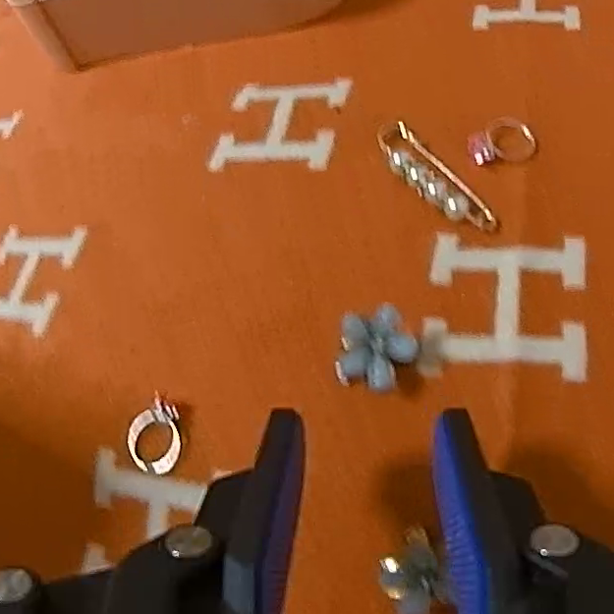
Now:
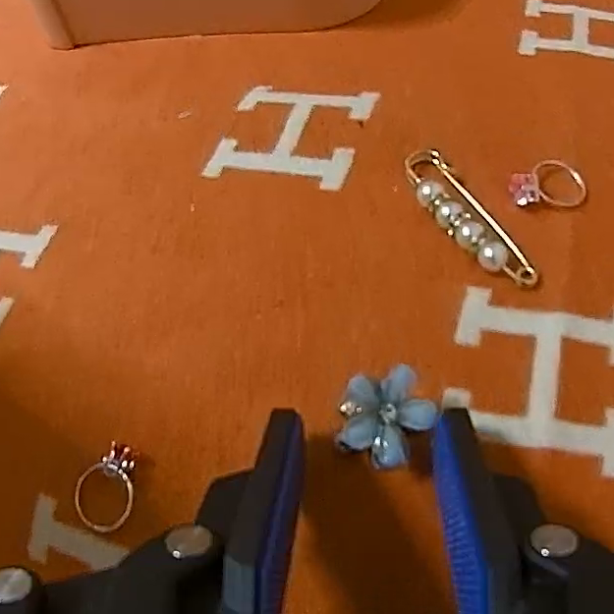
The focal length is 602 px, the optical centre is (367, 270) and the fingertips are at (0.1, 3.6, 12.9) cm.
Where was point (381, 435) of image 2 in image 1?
[373, 362]
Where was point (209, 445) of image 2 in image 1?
[237, 390]
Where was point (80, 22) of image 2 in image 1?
[81, 46]
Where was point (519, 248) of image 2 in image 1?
[479, 198]
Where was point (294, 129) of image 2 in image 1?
[281, 120]
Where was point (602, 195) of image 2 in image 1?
[552, 145]
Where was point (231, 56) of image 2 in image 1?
[220, 62]
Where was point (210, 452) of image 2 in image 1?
[239, 395]
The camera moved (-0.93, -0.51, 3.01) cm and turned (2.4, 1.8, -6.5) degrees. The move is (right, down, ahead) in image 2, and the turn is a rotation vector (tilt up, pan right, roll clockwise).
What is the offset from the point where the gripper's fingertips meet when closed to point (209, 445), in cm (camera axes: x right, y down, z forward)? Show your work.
Same point in image 1: (237, 390)
Lens distortion: too large to triangulate
Depth ~ 13.3 cm
Right of the camera ~ -3.7 cm
Down from the camera ~ 4.1 cm
Offset = (right, down, depth) - fingertips = (-3.7, 4.1, 13.3) - (0.1, 3.6, 12.9) = (-3.8, 0.5, 0.4) cm
Between the fingers? maybe
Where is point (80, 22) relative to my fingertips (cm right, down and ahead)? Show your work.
Same point in image 1: (81, 46)
Lens distortion: significant, but it mostly cancels in the depth
With the camera's turn undone = (81, 46) rotated by (-2.4, -1.8, 6.5) degrees = (88, 39)
Parallax in y = 39 - 22 = 17 px
Pixels from centre = 39 - 270 = -231 px
Depth = (focal length * move down - pixels from centre * move ahead) / parallax = (602 * (-0.51) - (-231) * 3.01) / 17 = (-307.02 - (-695.31)) / 17 = 388.29 / 17 = 22.8 cm
Right of the camera ~ -12.7 cm
Down from the camera ~ -11.0 cm
Offset = (right, down, depth) - fingertips = (-12.7, -11.0, 22.8) - (0.1, 3.6, 12.9) = (-12.8, -14.6, 9.9) cm
Between the fingers? no
